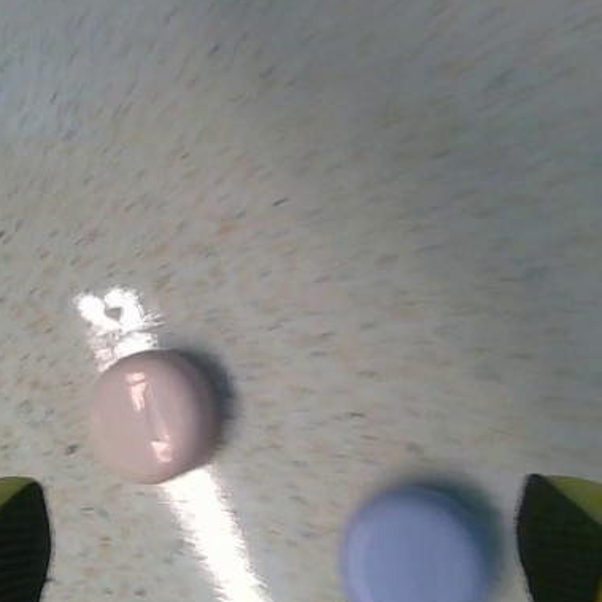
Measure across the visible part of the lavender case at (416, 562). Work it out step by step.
Actual size ≈ 5.2 cm
Opposite edges: (340, 562), (499, 562)
Apparent size = 499 - 340 = 159 px
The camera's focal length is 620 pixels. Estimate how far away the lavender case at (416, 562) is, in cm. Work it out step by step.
Distance from the camera = focal length × actual size / apparent size = 620 × 5.2 / 159 = 20.3 cm
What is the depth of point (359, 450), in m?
0.224
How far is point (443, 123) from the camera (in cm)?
23.1
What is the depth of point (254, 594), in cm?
22.7
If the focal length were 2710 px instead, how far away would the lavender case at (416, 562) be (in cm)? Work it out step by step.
Distance from the camera = focal length × actual size / apparent size = 2710 × 5.2 / 159 = 88.6 cm
